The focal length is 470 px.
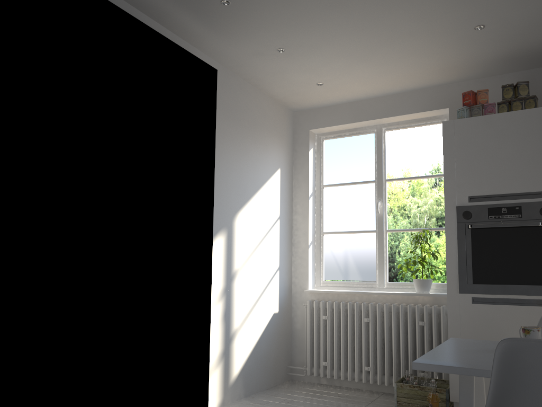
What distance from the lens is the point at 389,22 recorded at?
299 centimetres

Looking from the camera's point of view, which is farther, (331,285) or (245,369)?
(331,285)

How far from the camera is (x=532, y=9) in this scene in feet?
9.28

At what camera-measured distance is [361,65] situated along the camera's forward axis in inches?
142

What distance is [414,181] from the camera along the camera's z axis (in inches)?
473

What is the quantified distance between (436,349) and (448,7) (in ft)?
6.69

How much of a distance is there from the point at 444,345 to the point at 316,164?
2807 mm

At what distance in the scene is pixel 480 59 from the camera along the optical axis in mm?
3475

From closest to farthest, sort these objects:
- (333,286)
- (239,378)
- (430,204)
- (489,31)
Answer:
(489,31), (239,378), (333,286), (430,204)

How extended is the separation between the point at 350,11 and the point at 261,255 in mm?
2023

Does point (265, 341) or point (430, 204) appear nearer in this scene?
point (265, 341)

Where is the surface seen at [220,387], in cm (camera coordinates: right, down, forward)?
(-37, 121, 344)

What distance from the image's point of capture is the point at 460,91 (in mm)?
3884

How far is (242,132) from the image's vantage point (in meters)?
3.85

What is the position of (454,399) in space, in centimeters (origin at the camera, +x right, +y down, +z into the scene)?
(125, 121, 320)

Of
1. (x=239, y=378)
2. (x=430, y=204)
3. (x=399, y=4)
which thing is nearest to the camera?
(x=399, y=4)

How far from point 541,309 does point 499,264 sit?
0.37 m

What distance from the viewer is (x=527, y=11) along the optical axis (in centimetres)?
285

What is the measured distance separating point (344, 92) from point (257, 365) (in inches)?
97.1

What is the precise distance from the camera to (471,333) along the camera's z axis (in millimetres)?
3184

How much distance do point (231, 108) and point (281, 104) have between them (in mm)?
858

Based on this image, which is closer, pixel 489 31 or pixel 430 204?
pixel 489 31

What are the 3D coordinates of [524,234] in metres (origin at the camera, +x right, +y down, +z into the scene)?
(1.67, 0.08, 3.09)
